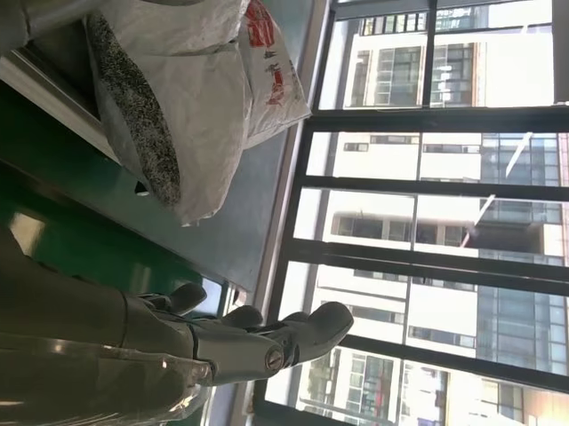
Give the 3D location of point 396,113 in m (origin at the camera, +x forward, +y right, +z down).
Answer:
(3.112, 0.876, -0.788)

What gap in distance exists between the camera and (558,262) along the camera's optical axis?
2.48m

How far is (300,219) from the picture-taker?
118.88 inches

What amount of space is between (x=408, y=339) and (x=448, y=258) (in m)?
0.61

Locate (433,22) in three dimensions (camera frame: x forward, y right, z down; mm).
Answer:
(3333, 1238, -1599)

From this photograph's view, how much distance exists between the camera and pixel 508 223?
8.722 feet

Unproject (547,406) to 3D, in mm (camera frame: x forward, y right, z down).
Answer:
(2228, 1443, 1075)

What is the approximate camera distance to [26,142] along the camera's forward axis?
0.26 metres

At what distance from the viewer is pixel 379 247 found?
9.402 feet

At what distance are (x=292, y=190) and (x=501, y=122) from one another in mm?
1575

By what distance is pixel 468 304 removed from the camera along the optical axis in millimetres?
2553

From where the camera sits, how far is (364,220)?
117.07 inches

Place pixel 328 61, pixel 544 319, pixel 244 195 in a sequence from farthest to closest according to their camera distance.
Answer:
pixel 328 61 → pixel 544 319 → pixel 244 195

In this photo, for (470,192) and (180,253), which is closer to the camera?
(180,253)

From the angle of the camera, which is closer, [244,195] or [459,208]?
[244,195]

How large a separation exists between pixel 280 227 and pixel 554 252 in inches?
67.93

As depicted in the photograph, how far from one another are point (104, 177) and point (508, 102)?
3197mm

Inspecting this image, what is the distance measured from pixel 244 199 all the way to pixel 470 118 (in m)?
2.80

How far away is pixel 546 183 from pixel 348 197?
1.28 meters

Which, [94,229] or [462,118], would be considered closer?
[94,229]

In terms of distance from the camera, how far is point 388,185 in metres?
3.02

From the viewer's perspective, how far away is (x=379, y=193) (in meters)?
3.02

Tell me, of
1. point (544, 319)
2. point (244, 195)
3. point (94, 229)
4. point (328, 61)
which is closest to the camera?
point (94, 229)
